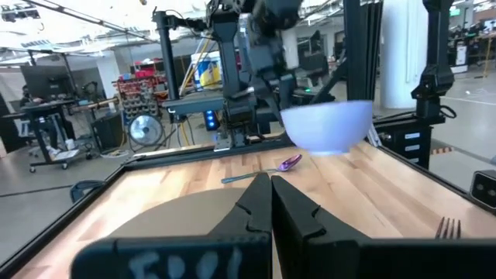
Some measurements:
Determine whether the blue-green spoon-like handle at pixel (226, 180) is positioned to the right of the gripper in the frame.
no
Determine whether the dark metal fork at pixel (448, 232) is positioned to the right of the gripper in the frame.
yes
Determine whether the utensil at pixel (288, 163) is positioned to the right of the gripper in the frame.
yes
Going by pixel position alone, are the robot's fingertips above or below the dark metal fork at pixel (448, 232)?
above
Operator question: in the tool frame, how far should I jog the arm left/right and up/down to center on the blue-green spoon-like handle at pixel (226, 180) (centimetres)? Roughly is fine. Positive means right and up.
[-6, -20]
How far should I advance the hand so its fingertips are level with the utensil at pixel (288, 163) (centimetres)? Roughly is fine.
39
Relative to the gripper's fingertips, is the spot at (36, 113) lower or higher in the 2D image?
higher
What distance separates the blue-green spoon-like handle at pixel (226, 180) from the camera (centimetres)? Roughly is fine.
52
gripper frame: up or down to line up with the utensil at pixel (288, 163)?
down
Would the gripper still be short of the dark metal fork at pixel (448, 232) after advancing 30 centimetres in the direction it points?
no
